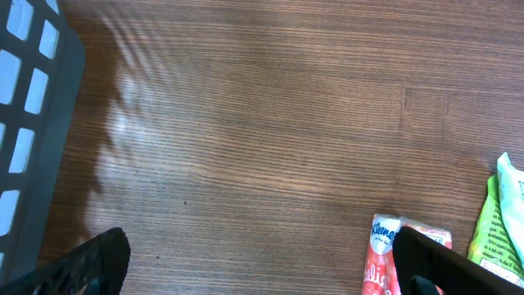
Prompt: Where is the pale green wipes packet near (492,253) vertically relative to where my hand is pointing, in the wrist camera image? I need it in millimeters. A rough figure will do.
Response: down: 80

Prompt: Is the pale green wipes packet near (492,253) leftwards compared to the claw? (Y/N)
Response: N

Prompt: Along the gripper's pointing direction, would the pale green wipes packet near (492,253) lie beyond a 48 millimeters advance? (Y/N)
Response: Y

